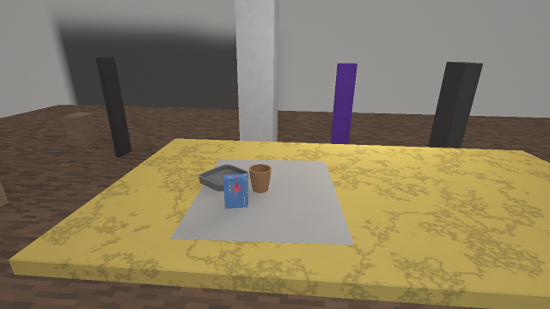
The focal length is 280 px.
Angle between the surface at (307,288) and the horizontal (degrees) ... 90
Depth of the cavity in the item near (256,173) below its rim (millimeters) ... 41
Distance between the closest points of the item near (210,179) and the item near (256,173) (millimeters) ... 32
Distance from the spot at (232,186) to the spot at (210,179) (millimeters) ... 135
